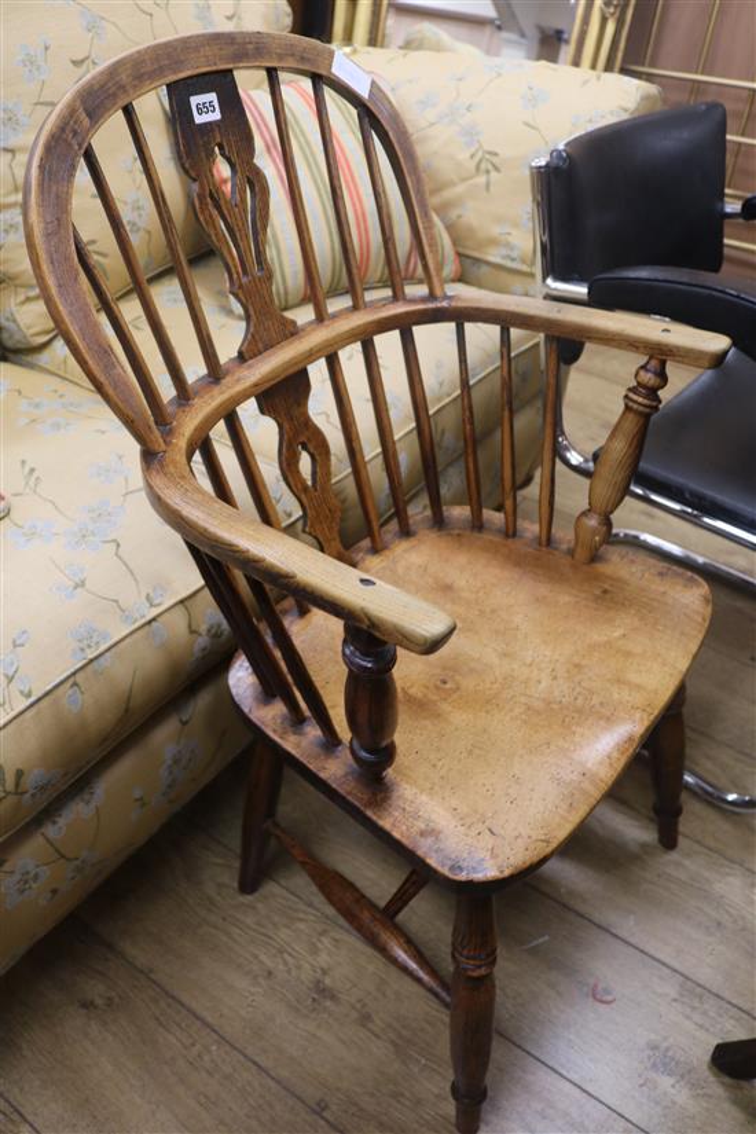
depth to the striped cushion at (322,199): 180 cm
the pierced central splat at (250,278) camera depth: 129 cm
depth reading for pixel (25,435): 151 cm
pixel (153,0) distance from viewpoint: 175 cm
